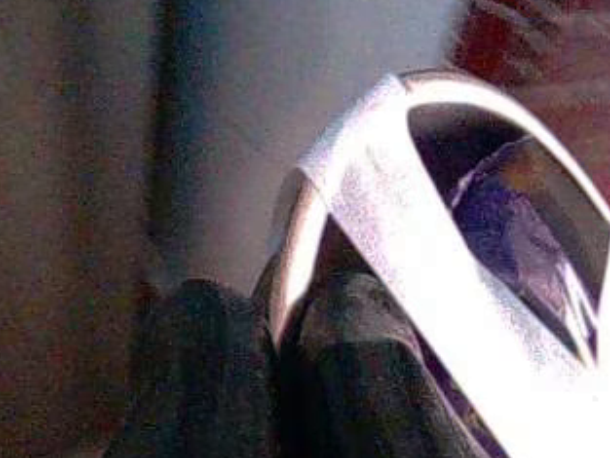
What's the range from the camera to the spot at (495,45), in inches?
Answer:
Approx. 19.9 inches
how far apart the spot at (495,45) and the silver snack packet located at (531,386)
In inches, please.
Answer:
Approx. 16.3 inches
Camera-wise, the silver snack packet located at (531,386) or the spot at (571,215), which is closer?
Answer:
The silver snack packet located at (531,386)
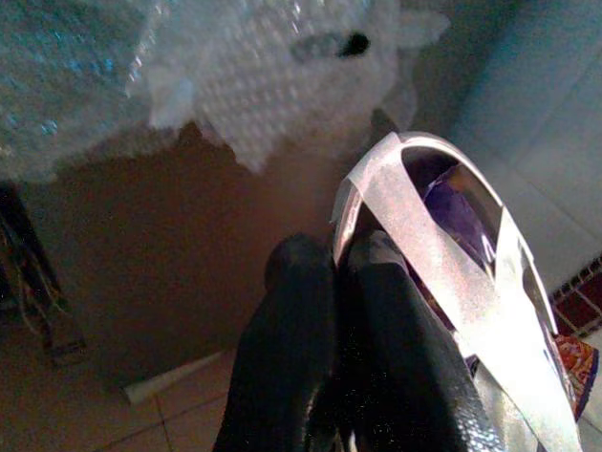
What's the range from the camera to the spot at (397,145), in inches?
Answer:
Approx. 4.8 inches
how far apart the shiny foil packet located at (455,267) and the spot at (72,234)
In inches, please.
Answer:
Approx. 14.3 inches
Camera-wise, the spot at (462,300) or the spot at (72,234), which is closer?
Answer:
The spot at (462,300)
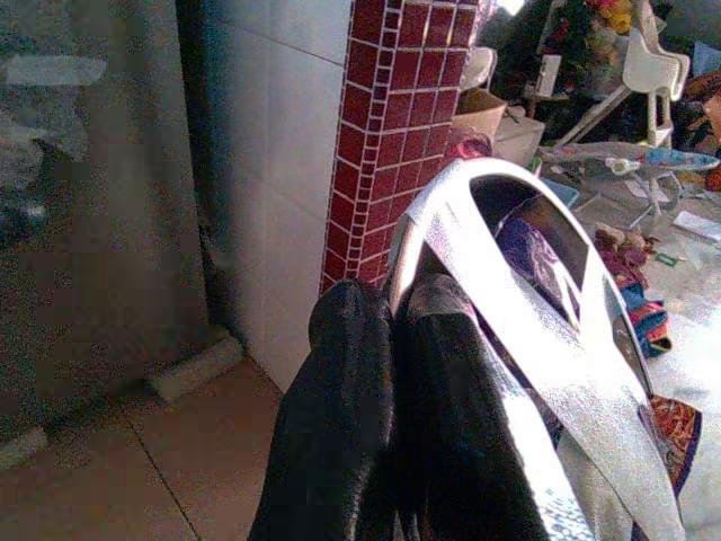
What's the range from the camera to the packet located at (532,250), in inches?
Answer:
Approx. 5.9 inches
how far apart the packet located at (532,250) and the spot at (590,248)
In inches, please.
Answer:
Approx. 2.0 inches
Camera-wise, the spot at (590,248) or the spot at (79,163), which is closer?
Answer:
The spot at (590,248)
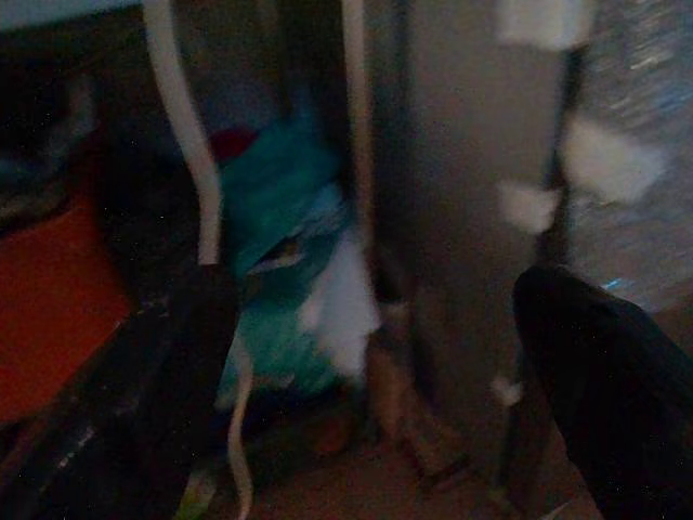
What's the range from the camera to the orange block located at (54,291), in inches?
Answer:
Approx. 15.4 inches
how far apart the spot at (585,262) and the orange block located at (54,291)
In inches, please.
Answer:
Approx. 16.9 inches
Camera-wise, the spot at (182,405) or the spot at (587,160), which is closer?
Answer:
The spot at (182,405)
